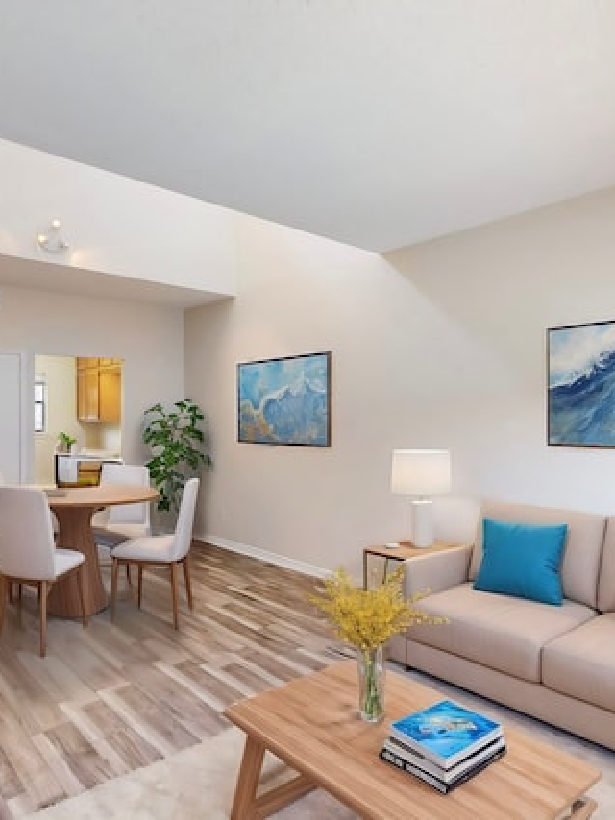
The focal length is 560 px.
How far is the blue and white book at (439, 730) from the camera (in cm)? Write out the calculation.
Edges: (390, 735), (502, 729)
Actual span ~ 32.9 cm
Span in pixels = sqrt((502 - 390)**2 + (735 - 729)**2) = 112 px
Distance = focal length * actual span / span in pixels = 560 * 32.9 / 112 = 164.5 cm
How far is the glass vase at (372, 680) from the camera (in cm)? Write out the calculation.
Edges: (370, 648), (371, 722)
Actual span ~ 24.6 cm
Span in pixels = sqrt((371 - 370)**2 + (722 - 648)**2) = 74 px
Distance = focal length * actual span / span in pixels = 560 * 24.6 / 74 = 186.2 cm
